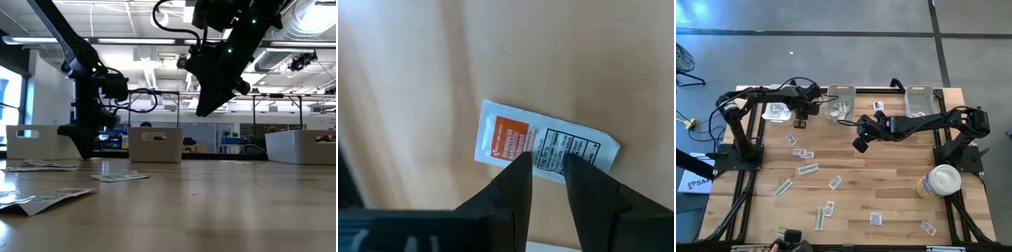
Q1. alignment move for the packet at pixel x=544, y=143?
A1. 0.005 meters to the left / 0.013 meters up

